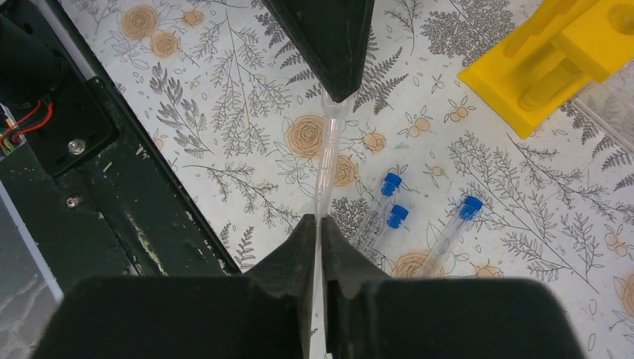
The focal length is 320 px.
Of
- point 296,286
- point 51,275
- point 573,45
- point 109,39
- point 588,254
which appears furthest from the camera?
point 109,39

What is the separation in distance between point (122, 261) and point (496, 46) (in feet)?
1.20

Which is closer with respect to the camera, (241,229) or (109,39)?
(241,229)

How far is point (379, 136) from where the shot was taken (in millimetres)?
281

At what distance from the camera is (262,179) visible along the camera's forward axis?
279 mm

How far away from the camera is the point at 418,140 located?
278 millimetres

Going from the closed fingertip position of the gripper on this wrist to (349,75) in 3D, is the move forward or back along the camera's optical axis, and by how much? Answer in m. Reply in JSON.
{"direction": "back", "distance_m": 0.020}

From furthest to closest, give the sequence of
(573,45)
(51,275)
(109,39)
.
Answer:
(109,39) > (51,275) > (573,45)

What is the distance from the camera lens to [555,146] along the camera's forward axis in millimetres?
268

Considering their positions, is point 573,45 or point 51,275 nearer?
point 573,45

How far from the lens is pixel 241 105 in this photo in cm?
29.7

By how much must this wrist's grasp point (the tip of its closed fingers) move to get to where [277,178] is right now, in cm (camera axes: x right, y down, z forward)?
(-3.6, -2.2, 13.0)

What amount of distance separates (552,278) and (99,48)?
0.46 m

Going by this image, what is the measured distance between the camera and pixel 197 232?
27.3cm

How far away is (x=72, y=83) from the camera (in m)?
0.30

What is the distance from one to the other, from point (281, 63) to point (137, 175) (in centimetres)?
16.6

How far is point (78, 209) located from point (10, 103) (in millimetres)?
114

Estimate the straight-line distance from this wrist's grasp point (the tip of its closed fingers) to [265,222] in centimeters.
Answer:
13.1

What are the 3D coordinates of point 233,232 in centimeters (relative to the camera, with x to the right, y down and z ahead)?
(-7.3, 4.2, 27.1)

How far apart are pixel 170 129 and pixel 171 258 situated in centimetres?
11.6

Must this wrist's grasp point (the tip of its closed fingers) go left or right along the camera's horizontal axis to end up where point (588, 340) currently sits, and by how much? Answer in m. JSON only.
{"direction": "right", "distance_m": 0.026}

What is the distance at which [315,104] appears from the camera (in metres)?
0.29

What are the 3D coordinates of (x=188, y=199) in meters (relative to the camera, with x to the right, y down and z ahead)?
(-0.115, 0.014, 0.282)

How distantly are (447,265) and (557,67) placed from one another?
0.16 m

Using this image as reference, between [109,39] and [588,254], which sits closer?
[588,254]

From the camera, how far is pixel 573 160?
10.42 inches

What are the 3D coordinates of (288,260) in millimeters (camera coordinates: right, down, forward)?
(-9, 22, 90)
